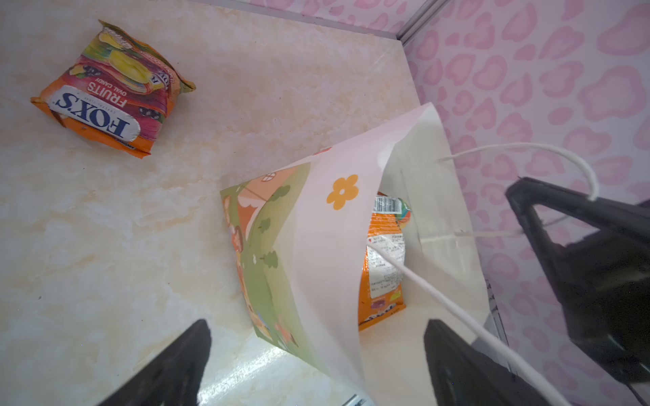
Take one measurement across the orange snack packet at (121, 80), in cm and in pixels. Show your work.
Real size ≈ 13.9 cm
Endpoints: (83, 136), (147, 44)
Size in pixels = √((147 - 83)² + (136 - 44)²) = 112 px
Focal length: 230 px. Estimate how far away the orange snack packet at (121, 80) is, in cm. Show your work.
Distance = focal length × real size / size in pixels = 230 × 13.9 / 112 = 28.5 cm
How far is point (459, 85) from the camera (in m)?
0.633
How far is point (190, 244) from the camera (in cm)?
32.0
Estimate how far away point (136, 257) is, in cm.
29.0
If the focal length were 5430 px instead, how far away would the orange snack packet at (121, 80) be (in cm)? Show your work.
Distance = focal length × real size / size in pixels = 5430 × 13.9 / 112 = 673.9 cm
